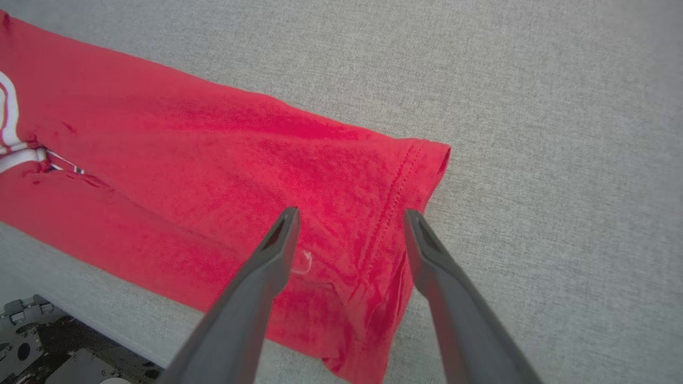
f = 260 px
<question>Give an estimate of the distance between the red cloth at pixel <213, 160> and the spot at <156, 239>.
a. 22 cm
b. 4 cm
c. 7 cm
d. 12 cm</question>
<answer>c</answer>
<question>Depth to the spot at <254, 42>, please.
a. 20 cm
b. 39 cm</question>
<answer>a</answer>
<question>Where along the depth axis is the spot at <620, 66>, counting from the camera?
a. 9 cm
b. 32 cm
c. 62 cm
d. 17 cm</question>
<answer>d</answer>
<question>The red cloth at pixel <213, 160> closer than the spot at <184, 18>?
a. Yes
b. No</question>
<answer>a</answer>
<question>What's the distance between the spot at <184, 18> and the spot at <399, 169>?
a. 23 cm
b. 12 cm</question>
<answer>a</answer>
